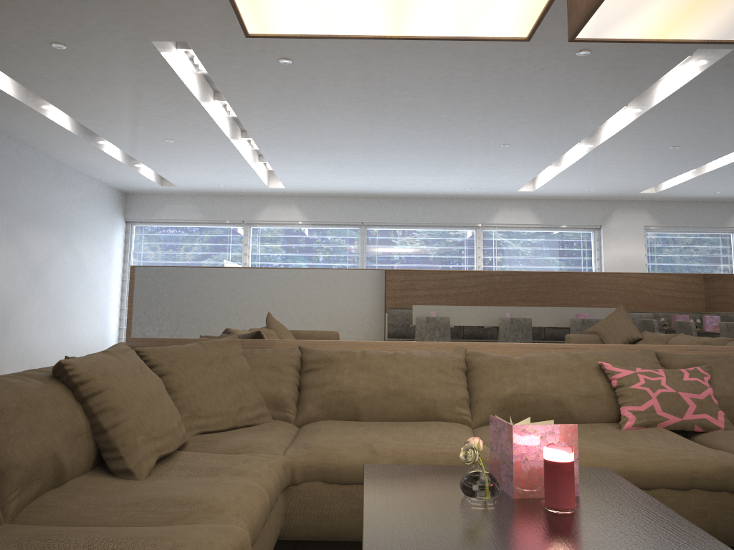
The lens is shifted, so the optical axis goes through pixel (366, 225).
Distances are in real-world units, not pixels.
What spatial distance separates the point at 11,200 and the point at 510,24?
581 cm

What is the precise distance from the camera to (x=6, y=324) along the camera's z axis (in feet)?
20.9

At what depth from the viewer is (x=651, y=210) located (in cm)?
945

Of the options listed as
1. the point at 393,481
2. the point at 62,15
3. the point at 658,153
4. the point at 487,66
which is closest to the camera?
the point at 393,481

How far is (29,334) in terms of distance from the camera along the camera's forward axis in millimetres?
6814

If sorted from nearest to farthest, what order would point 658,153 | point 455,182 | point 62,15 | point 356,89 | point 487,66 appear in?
1. point 62,15
2. point 487,66
3. point 356,89
4. point 658,153
5. point 455,182

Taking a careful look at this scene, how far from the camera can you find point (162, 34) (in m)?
3.93

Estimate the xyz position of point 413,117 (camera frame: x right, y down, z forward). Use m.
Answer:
(0.41, -0.94, 5.56)

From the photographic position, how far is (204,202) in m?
9.45

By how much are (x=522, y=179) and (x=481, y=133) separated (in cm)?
226

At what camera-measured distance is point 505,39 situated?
2.52 m

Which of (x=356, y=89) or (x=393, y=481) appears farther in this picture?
(x=356, y=89)

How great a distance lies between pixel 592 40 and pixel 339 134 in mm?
3813

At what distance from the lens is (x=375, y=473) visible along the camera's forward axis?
161 cm

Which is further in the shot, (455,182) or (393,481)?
(455,182)

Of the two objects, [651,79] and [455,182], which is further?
[455,182]

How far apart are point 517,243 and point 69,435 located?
855 centimetres

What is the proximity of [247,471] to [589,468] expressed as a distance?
0.91 meters

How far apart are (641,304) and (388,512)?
1965 mm

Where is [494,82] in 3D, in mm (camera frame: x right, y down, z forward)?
(939, -1053, 4679)

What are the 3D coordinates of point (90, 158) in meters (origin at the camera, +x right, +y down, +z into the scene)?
(-3.17, -0.76, 7.27)

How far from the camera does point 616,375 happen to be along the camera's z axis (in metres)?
2.43

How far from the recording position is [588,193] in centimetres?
893
